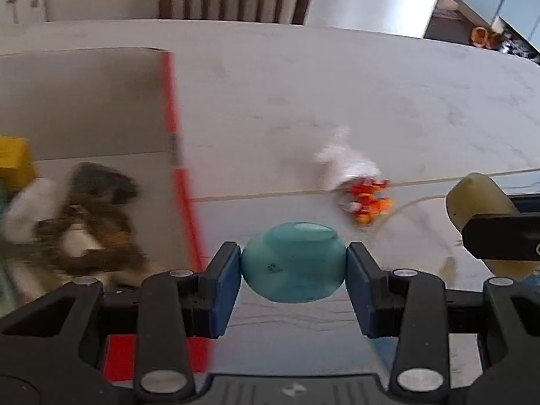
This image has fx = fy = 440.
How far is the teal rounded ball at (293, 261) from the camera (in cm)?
15.4
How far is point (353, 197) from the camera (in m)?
0.392
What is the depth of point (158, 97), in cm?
33.9
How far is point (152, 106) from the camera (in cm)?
34.3
